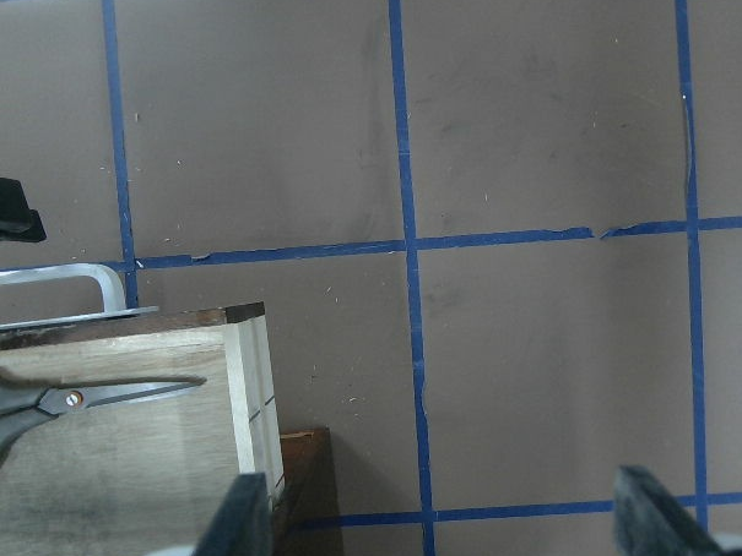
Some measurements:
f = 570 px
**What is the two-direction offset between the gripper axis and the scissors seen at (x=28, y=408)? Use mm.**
You'd move 246 mm to the left and 45 mm down.

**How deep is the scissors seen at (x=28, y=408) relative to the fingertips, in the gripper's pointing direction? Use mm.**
It's 192 mm.

